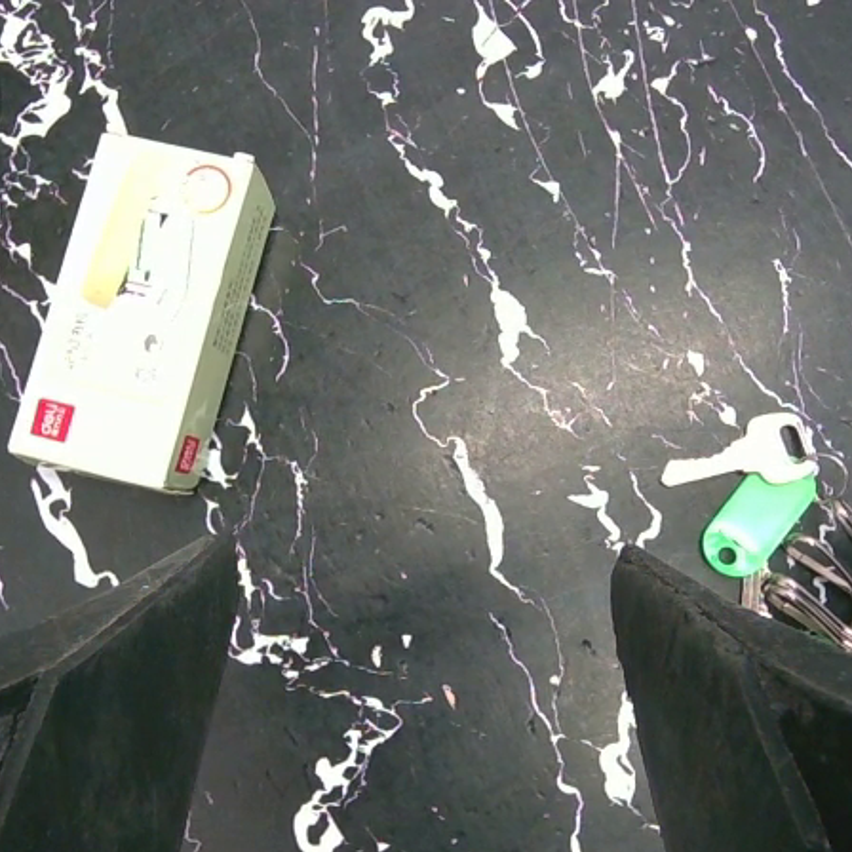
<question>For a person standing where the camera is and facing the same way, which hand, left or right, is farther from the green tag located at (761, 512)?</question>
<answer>Left</answer>
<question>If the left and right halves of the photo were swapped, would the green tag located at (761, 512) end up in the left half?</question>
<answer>Yes</answer>
